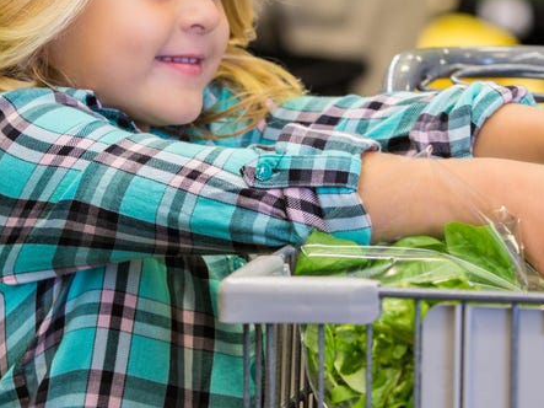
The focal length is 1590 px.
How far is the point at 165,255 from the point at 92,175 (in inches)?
3.9

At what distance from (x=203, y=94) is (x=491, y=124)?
0.35m

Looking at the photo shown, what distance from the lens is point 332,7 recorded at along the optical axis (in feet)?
14.5

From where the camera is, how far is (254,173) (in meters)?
1.39

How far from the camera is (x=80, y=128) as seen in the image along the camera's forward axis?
4.94 feet

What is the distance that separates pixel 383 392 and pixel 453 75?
0.79 meters

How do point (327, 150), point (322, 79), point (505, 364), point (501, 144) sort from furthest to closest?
point (322, 79) → point (501, 144) → point (327, 150) → point (505, 364)

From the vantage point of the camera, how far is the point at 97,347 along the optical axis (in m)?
1.56

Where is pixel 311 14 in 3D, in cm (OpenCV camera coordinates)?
(11, -53, 443)

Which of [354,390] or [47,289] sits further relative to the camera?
[47,289]

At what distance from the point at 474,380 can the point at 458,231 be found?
0.60 ft

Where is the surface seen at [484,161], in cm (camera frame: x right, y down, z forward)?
(18, -4, 139)

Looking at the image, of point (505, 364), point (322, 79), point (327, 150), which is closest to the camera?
point (505, 364)

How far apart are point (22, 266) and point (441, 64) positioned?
678mm

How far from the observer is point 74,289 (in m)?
1.58

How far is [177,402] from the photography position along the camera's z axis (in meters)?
1.58

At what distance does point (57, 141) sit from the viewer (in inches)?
58.8

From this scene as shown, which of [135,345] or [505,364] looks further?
[135,345]

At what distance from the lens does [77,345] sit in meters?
1.56

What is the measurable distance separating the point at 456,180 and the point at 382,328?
0.19 m

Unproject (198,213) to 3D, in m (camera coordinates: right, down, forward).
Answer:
(-0.06, 0.01, 1.39)

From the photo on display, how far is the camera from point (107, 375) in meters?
1.56
